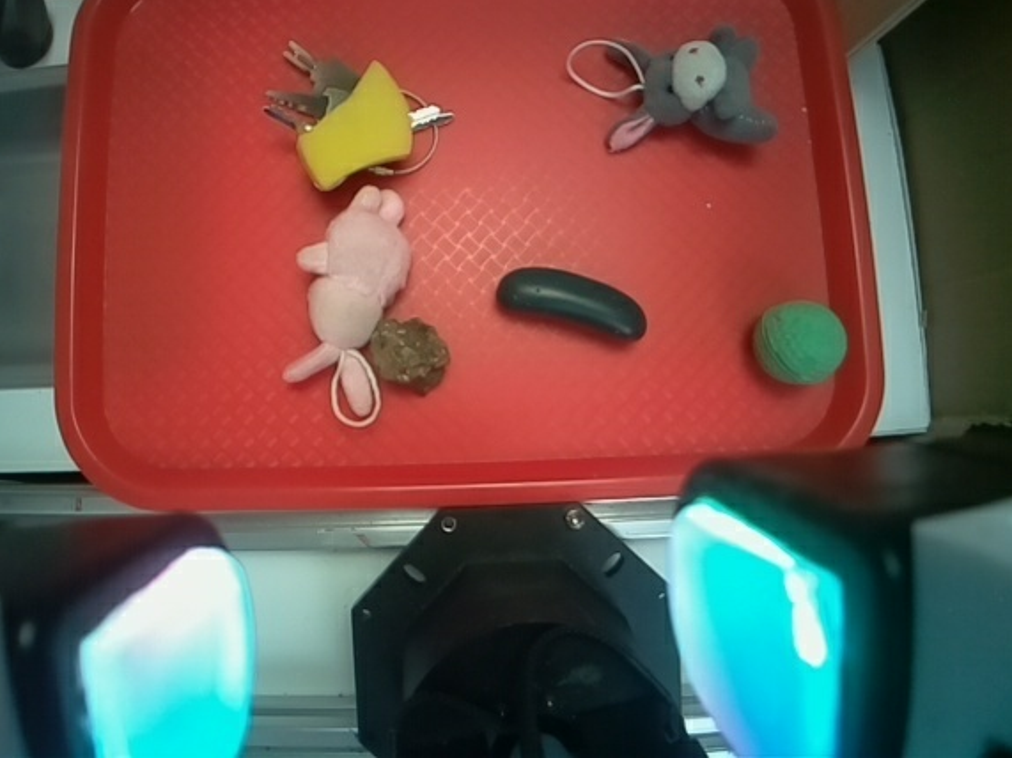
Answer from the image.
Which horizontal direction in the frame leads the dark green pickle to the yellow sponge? left
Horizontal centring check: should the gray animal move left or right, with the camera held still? left
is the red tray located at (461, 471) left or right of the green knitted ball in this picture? left
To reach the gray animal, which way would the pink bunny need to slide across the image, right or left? right
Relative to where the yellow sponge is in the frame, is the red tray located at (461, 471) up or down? down
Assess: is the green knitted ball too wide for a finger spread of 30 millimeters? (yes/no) yes
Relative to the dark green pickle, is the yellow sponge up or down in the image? up
